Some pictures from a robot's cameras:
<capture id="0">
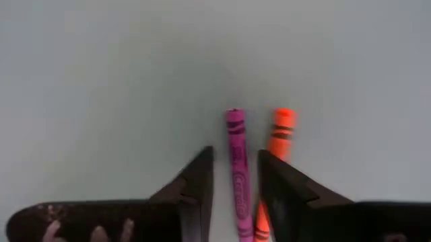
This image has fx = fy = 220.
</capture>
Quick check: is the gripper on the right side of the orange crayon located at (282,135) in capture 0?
Nope

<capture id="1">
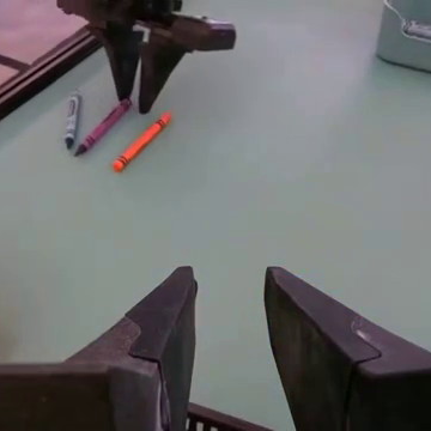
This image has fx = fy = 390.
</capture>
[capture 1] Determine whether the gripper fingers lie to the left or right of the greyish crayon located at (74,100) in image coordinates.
right

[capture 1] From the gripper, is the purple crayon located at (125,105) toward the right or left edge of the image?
left

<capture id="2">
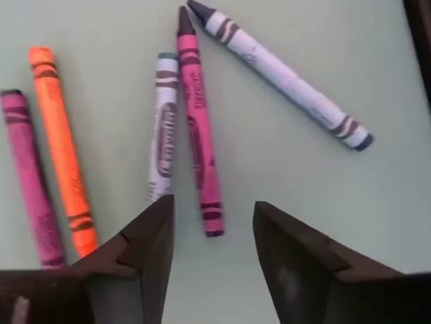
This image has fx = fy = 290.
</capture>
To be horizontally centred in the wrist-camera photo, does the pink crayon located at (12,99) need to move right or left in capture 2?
right

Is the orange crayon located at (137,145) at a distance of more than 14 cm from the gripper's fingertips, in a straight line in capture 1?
Yep

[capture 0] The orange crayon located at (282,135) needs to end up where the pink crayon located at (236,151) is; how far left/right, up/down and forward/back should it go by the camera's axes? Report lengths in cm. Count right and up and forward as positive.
[-2.1, -0.7, -0.2]

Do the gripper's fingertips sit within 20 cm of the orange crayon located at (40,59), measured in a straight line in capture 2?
Yep

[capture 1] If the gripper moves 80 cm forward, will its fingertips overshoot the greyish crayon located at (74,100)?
Yep

